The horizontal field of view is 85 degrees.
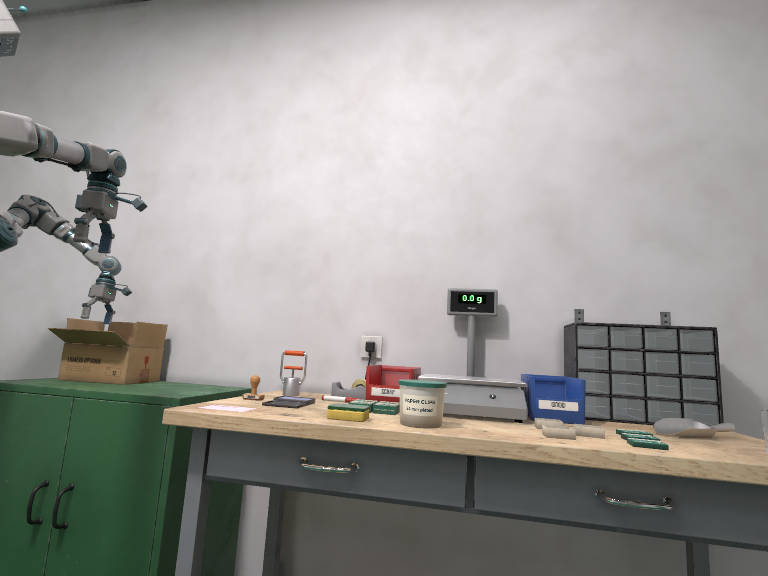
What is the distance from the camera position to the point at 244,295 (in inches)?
70.07

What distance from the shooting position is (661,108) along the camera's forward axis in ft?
5.17

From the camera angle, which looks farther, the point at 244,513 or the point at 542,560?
the point at 244,513

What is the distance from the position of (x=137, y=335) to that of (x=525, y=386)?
139.7 cm

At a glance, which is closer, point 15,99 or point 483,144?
point 483,144

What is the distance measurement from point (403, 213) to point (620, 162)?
838 mm

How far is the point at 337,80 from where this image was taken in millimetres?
1868

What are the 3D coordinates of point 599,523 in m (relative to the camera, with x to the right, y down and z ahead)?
(0.447, 0.489, 0.868)

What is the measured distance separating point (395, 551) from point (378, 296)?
928 millimetres

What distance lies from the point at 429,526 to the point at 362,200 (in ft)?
4.16

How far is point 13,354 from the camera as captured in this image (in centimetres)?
195.7

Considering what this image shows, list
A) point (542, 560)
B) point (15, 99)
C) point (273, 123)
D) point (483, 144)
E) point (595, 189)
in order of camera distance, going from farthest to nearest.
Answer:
1. point (15, 99)
2. point (273, 123)
3. point (483, 144)
4. point (595, 189)
5. point (542, 560)

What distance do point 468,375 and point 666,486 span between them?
0.69m

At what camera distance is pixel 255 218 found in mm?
1831

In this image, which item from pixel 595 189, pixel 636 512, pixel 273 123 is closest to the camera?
pixel 636 512

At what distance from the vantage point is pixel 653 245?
150.3cm

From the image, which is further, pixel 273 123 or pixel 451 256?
pixel 273 123

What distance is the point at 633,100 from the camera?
1.60 meters

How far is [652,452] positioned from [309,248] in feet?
4.42

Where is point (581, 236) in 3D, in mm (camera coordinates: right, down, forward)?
(735, -192, 1556)

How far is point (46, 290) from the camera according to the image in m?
1.98

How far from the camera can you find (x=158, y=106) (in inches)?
80.15

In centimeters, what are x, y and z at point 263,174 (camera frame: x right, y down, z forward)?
(-53.6, -50.5, 186.0)
